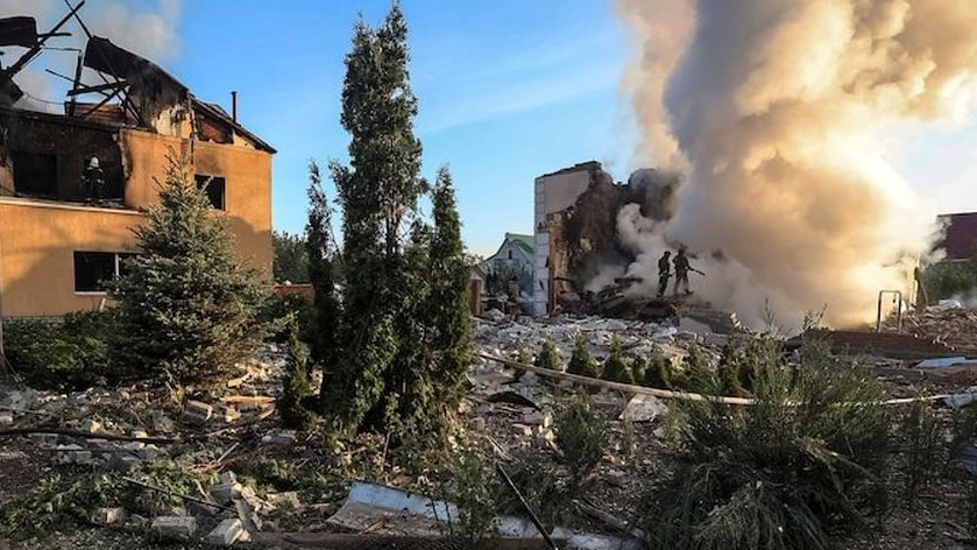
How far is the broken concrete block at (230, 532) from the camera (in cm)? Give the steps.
Opposite edges: (206, 540), (245, 526)
True size: about 26.8 cm
Apparent size = sqrt((245 - 206)^2 + (540 - 526)^2) = 41 px
Focal length: about 660 px
Distance = focal length * true size / apparent size = 660 * 26.8 / 41 = 431.4 cm
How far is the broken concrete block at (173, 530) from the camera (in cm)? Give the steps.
Opposite edges: (148, 528), (196, 529)
True size: about 31.7 cm
Apparent size = sqrt((196 - 148)^2 + (529 - 528)^2) = 48 px
Distance = focal length * true size / apparent size = 660 * 31.7 / 48 = 435.9 cm
